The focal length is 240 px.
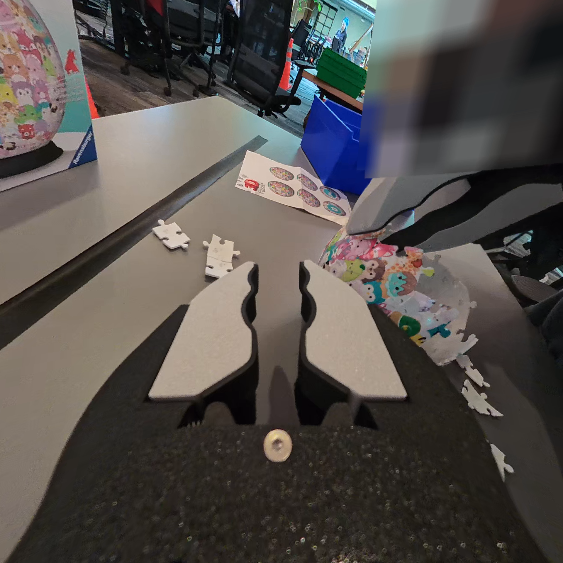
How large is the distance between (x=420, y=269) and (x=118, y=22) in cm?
361.5

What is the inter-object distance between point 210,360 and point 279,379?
4.85 inches

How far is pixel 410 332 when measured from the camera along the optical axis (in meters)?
0.14

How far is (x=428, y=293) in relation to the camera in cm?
13.3

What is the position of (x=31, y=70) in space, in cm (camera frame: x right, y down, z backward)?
(-19.0, -16.0, -17.9)

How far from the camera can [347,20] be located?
14.822ft

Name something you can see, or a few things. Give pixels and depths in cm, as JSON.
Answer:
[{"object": "half-built puzzle ball", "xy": [393, 283], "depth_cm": 13.6}, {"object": "table", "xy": [152, 320], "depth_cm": 17.5}]

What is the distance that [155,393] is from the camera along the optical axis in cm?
6.3

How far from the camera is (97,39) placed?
2.41 metres

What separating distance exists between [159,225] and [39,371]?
0.15 m

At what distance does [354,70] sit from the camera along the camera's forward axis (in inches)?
50.99

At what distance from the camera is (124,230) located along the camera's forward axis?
0.22 metres

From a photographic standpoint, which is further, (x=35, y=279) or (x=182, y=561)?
(x=35, y=279)

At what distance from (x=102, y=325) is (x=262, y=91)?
2242 mm

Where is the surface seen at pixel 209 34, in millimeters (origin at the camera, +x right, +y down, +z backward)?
(-786, -2684, -2569)

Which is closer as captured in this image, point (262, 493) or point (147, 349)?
point (262, 493)

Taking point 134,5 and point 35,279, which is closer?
point 35,279

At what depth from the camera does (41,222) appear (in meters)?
0.19
